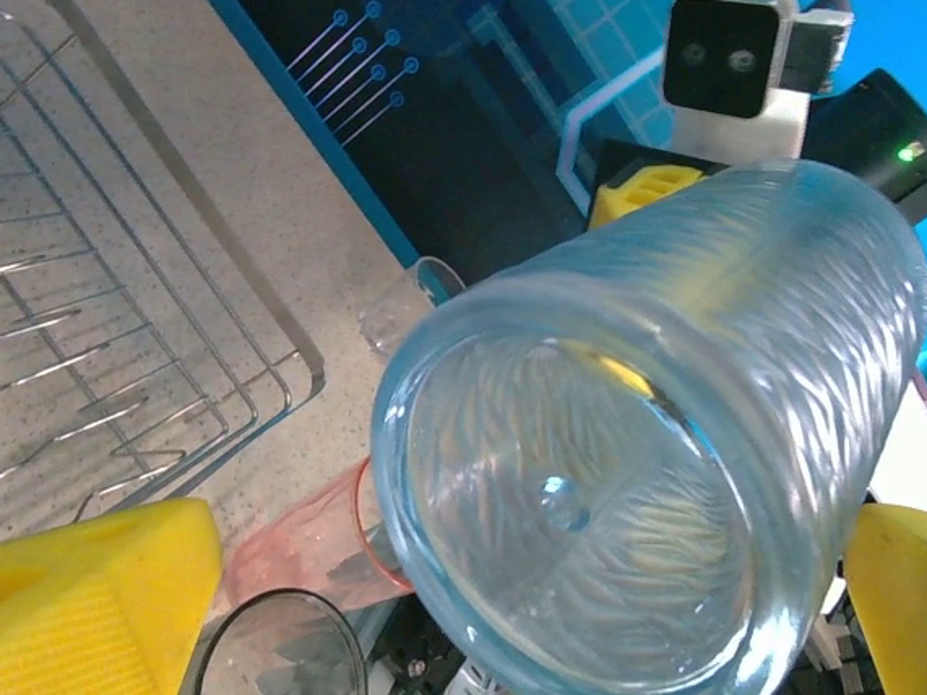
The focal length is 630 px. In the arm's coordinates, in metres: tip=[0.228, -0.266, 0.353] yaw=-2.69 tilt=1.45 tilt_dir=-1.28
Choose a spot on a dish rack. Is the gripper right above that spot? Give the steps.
Dish rack: pixel (153, 354)
Spot straight below the gripper: (528, 536)
Offset right in the image ≈ 0.002 m
Offset up in the image ≈ 0.266 m
Image right, in the arm's axes = (cos(yaw), sin(yaw)) = (cos(-2.69), sin(-2.69)) = (-0.900, -0.436)
Image up, in the arm's axes = (-sin(yaw), cos(yaw)) = (0.436, -0.900)
Move = offset right * image right + offset up * image up = 0.002 * (-0.900, -0.436) + 0.266 * (0.436, -0.900) = (0.114, -0.240) m
Goal = tip + move = (0.228, -0.266) + (0.114, -0.240) = (0.342, -0.506) m
Length of the move = sqrt(0.114^2 + (-0.240)^2) = 0.266 m
Lined up (within 0.02 m)? 0.266 >= 0.02, so no
